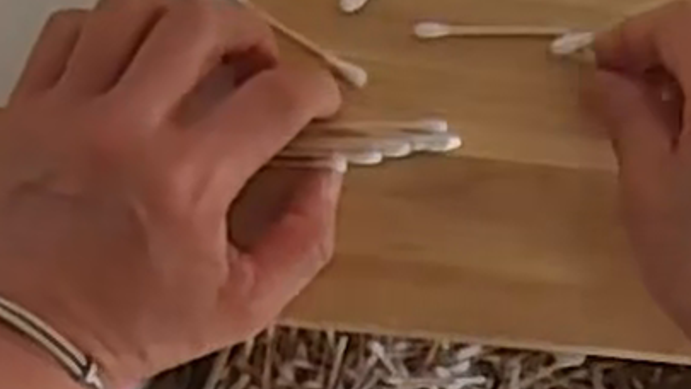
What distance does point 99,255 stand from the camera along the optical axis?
388mm

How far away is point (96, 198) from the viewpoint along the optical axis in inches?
15.17

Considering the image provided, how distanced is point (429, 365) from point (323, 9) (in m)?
0.465

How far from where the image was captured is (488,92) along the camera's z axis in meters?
0.443

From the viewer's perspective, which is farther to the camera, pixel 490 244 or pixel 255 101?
pixel 490 244

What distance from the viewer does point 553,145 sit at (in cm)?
44.0

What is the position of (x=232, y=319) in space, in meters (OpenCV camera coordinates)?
(-0.034, 0.038, 0.409)

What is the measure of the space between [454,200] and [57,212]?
0.419 feet

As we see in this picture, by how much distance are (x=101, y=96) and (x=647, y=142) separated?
0.162m

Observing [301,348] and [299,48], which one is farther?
[301,348]

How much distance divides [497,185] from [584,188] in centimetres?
2.9

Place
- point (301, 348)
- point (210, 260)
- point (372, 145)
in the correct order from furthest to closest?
point (301, 348) → point (372, 145) → point (210, 260)

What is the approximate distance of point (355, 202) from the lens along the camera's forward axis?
43.3 centimetres

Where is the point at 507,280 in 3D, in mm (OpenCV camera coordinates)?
(54, 29, 440)

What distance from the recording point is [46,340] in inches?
15.30

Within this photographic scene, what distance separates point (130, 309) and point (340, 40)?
115mm

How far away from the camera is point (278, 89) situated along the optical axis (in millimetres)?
399

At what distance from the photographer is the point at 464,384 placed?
873mm

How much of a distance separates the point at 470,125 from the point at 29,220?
5.66 inches

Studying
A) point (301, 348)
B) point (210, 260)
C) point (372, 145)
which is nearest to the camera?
point (210, 260)

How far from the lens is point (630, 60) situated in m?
0.416

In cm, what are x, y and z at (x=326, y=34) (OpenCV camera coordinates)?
(-0.6, -5.2, 44.2)

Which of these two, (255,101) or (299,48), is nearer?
(255,101)
